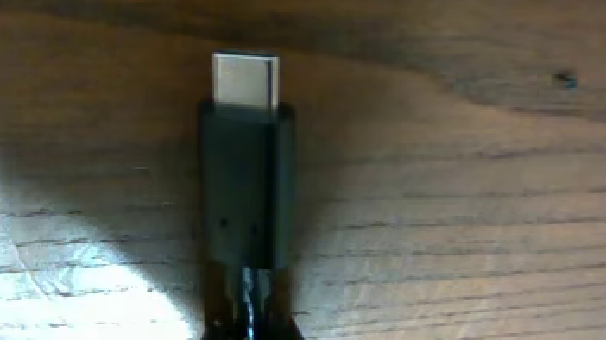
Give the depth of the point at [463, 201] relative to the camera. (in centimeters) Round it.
About 9 centimeters.
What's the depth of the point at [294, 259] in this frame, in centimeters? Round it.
About 8 centimeters.
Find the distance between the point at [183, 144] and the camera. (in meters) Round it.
About 0.07 meters.
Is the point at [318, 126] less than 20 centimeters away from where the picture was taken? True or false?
True.
